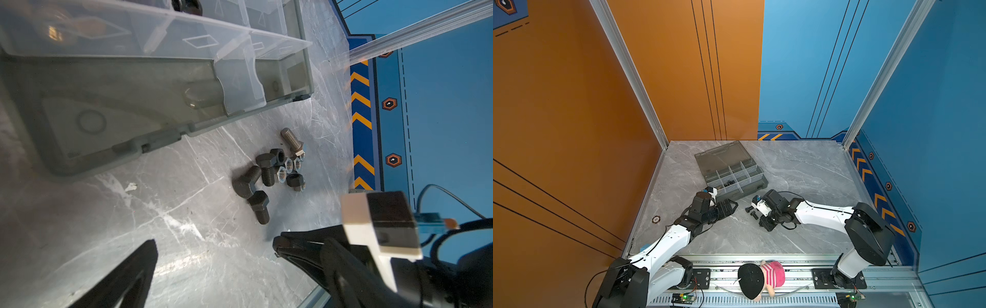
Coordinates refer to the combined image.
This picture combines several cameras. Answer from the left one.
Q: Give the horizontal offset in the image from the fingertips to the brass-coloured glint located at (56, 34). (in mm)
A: left 92 mm
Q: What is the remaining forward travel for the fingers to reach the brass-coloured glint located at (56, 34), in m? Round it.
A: approximately 0.04 m
